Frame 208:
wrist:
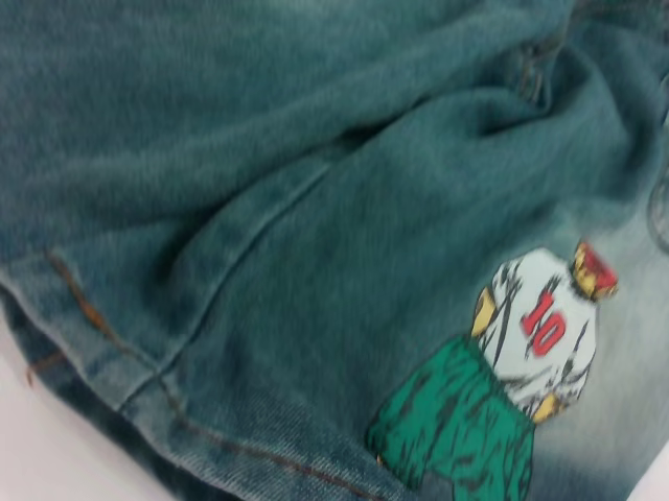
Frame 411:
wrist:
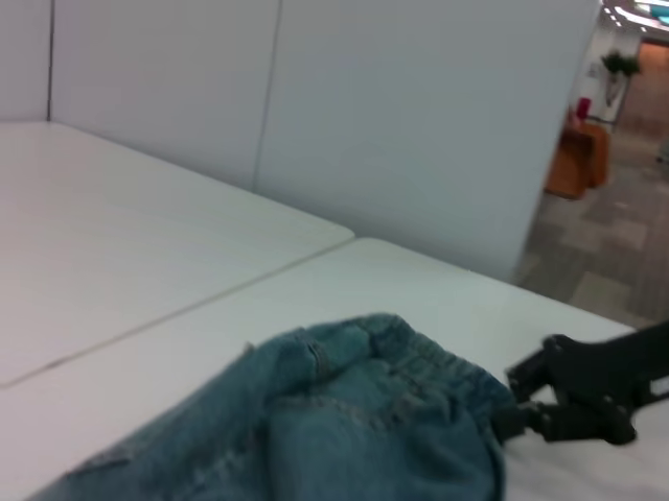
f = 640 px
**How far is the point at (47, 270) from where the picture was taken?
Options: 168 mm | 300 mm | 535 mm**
535 mm

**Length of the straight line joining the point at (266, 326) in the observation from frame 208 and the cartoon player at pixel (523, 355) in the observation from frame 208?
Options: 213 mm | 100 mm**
100 mm

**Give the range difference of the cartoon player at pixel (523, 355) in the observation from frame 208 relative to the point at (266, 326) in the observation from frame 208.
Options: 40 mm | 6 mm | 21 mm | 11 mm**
40 mm

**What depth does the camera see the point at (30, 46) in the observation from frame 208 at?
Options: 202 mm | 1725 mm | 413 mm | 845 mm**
202 mm

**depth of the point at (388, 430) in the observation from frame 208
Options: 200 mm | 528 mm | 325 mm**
200 mm

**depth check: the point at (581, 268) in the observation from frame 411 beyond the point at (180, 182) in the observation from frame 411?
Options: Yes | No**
Yes

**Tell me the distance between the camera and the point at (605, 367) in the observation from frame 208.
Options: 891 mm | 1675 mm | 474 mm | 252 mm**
252 mm

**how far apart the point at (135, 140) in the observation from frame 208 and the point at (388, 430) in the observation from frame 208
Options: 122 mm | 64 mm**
122 mm

